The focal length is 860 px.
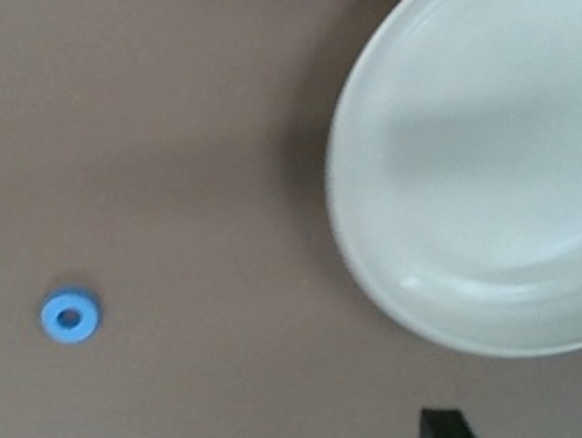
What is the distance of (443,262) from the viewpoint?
399 millimetres

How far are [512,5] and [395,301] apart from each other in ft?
0.452

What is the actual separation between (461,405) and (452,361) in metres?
0.027

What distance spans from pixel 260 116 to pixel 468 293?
0.418 feet

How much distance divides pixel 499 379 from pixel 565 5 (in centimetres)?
19.0

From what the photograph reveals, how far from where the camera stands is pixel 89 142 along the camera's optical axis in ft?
1.191

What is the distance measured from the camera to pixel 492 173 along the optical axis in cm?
38.7

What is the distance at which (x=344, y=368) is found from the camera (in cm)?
43.1

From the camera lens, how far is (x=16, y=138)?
0.358 m

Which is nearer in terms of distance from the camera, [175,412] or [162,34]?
[162,34]

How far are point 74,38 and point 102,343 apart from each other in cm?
14.8

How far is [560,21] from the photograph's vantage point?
0.361 m

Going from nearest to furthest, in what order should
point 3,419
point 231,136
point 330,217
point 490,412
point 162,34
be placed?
point 162,34, point 231,136, point 330,217, point 3,419, point 490,412

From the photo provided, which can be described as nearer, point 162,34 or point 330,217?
point 162,34

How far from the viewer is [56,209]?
1.230ft

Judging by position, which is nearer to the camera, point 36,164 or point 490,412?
point 36,164

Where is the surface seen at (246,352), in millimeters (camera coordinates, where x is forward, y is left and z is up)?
(420, 22, -63)

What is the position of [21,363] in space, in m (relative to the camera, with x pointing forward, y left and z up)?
(0.407, 0.128, -0.068)

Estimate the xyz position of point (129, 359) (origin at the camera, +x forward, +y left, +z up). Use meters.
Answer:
(0.413, 0.077, -0.066)

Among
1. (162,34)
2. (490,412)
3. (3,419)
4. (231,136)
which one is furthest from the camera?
(490,412)

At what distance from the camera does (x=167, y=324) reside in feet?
1.336

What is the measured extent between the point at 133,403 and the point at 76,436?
0.112 ft

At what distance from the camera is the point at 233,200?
38.3 centimetres
